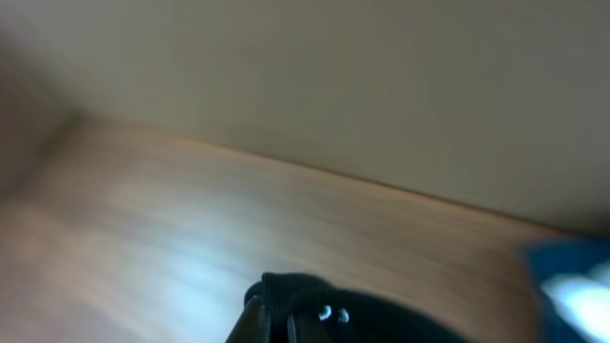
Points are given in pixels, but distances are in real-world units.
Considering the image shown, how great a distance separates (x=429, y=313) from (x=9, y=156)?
3.258ft

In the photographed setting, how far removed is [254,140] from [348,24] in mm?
348

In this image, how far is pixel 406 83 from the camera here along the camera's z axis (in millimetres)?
382

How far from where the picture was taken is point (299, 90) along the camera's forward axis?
1.539 ft

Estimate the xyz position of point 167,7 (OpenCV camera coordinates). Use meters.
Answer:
(-0.170, -0.203, 0.423)

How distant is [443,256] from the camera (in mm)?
523

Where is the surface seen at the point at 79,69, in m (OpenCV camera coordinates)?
(-0.465, -0.210, 0.695)

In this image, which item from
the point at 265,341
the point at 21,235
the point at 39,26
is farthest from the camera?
the point at 21,235

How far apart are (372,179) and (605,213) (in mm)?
300

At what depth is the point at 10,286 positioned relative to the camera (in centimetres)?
64.5

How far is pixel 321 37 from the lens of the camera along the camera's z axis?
1.216ft

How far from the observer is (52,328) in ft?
1.902

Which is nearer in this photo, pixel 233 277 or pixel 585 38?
pixel 585 38

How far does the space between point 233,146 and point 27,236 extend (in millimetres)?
483

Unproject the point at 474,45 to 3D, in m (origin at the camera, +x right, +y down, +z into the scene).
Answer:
(0.145, -0.108, 0.309)

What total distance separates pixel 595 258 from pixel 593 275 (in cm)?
3.6

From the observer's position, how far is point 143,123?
32.03 inches

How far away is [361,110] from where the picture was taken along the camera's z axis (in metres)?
0.454

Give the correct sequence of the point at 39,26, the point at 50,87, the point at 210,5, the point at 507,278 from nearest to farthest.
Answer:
the point at 210,5
the point at 507,278
the point at 39,26
the point at 50,87

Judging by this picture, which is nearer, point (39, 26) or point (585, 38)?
point (585, 38)

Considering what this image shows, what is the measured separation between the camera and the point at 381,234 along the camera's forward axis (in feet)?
1.842

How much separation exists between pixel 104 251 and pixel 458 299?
24.25 inches

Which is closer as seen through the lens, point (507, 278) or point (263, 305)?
point (263, 305)
